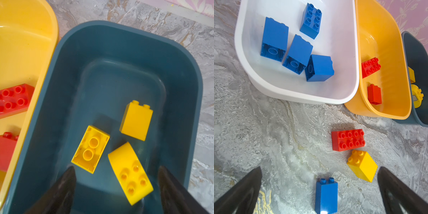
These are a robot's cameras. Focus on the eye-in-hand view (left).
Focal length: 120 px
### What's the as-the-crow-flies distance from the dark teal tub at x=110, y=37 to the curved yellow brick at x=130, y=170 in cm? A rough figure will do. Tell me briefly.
About 15 cm.

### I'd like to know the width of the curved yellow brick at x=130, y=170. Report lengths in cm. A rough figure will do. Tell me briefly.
Approximately 3 cm.

